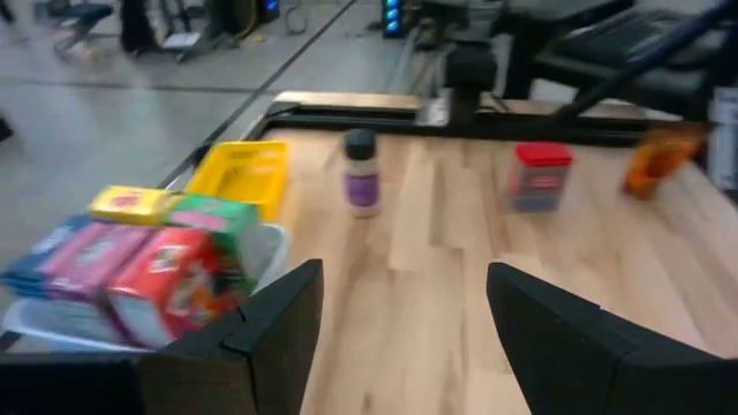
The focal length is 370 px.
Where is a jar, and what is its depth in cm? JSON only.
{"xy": [360, 173], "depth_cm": 46.0}
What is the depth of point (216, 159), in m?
0.543
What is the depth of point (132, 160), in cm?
229.6
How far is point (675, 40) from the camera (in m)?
0.536
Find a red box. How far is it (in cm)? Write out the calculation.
Pixel: (540, 174)
Edges: (541, 143), (541, 210)
Size in pixels = 210 - 143 = 67 px
Physical size ≈ 8.9 cm
Distance from the camera = focal length × physical size / size in pixels = 370 × 8.9 / 67 = 49.1 cm
